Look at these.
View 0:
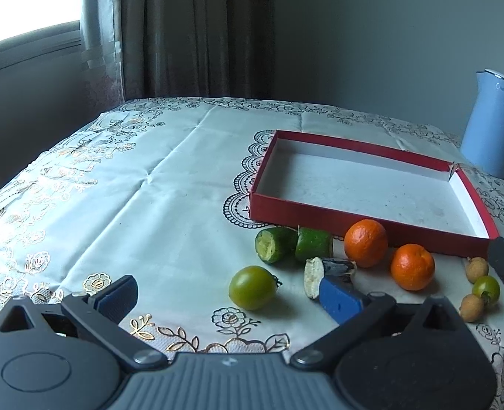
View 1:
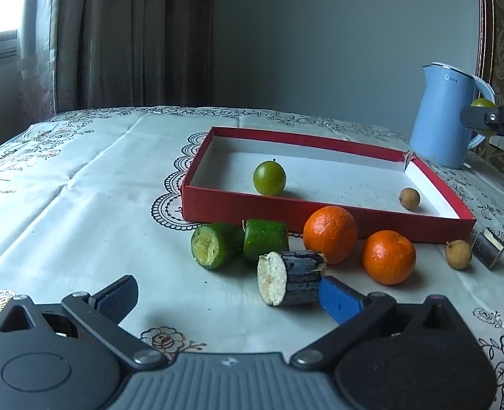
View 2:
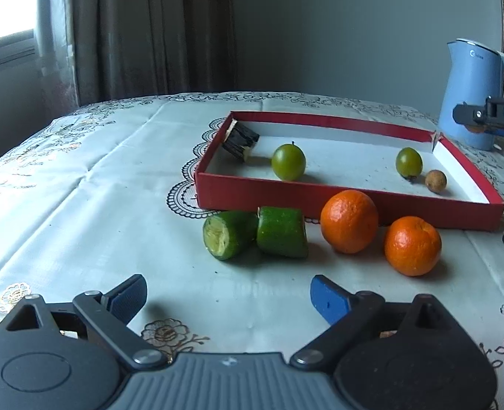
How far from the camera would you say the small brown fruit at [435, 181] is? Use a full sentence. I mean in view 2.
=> From where the picture was taken, the small brown fruit at [435, 181] is about 10.0 inches away.
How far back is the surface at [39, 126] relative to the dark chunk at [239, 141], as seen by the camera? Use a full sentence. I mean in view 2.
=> Behind the dark chunk at [239, 141], at a greater camera distance, sits the surface at [39, 126], by 14.4 inches.
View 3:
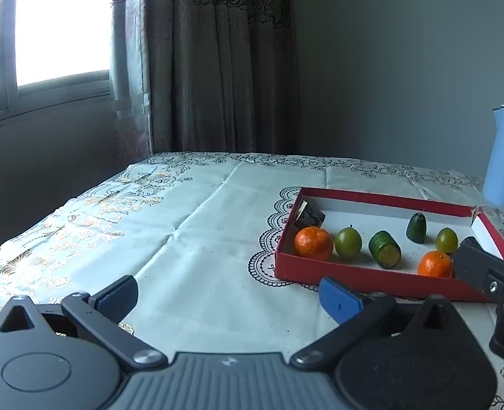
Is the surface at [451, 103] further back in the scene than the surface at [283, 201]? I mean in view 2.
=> yes
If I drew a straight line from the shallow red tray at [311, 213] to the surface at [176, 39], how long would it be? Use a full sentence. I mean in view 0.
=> The distance from the shallow red tray at [311, 213] to the surface at [176, 39] is 31.5 inches.
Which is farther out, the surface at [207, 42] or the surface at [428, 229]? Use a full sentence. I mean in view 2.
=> As for the surface at [207, 42] and the surface at [428, 229], the farther away is the surface at [207, 42].
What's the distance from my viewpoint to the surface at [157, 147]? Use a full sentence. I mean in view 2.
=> The distance between the lens and the surface at [157, 147] is 13.5 inches.
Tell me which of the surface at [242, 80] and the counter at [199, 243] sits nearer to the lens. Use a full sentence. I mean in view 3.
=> Of the surface at [242, 80] and the counter at [199, 243], the shallower in depth is the counter at [199, 243].
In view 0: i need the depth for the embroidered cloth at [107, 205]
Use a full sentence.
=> From where the picture was taken, the embroidered cloth at [107, 205] is about 11.9 inches away.
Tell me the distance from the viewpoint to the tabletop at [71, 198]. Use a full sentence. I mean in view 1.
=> The tabletop at [71, 198] lies at roughly 9.5 inches from the camera.
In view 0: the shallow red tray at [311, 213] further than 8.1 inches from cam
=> yes
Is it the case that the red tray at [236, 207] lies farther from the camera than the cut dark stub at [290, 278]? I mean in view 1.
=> yes
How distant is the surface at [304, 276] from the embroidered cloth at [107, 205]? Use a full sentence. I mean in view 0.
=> From the embroidered cloth at [107, 205] to the surface at [304, 276] it is 9.4 inches.
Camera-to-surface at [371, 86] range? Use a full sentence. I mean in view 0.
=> The range from the camera to the surface at [371, 86] is 43.3 inches.
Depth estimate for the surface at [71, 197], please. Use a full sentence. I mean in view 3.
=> The distance between the lens and the surface at [71, 197] is 30.4 inches.
